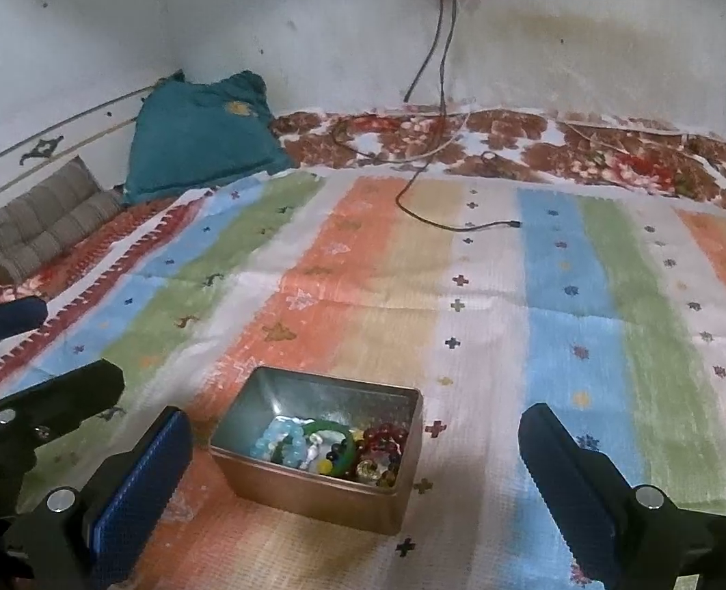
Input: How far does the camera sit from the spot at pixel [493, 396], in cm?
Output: 36.7
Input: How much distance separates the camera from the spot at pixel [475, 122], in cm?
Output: 98.2
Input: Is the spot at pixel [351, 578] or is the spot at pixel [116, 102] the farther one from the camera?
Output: spot at pixel [116, 102]
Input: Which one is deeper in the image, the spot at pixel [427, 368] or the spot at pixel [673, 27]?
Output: spot at pixel [673, 27]
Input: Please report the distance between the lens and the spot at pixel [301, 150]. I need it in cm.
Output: 99.9
